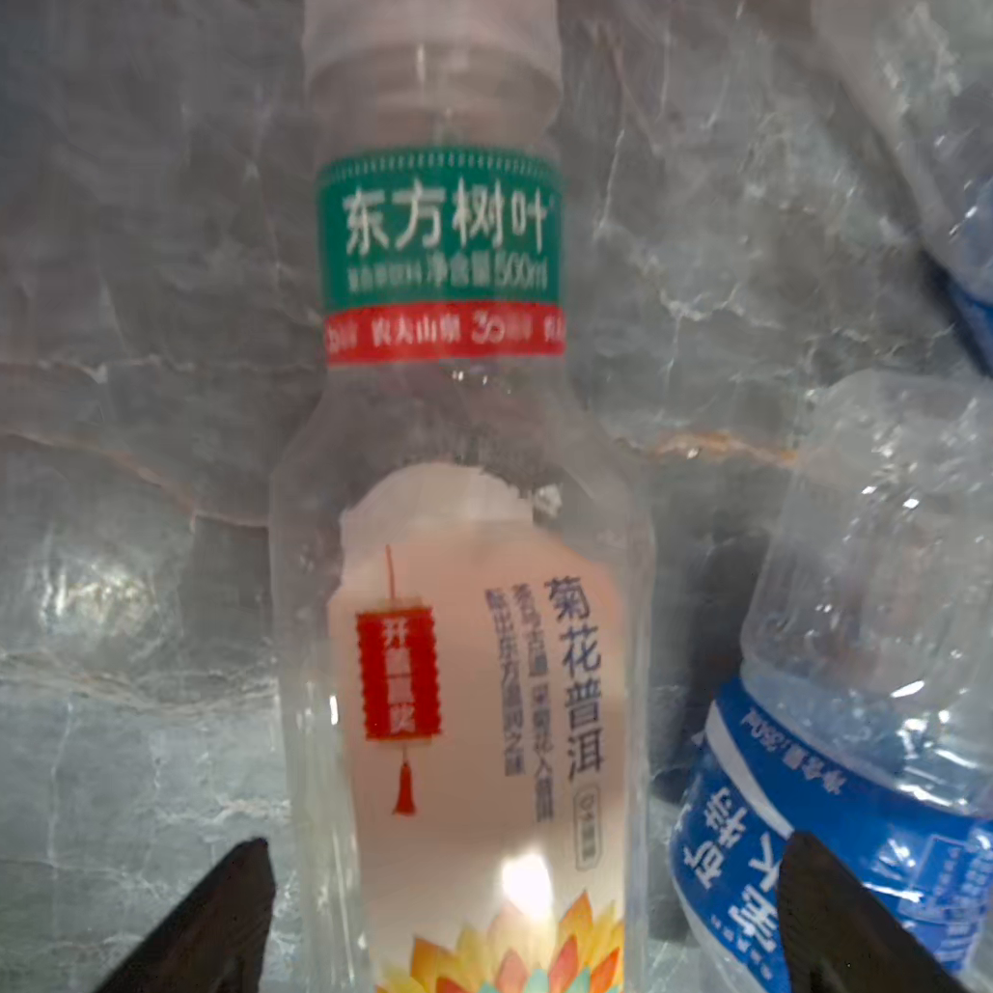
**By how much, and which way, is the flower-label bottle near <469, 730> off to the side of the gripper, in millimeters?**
8 millimetres left

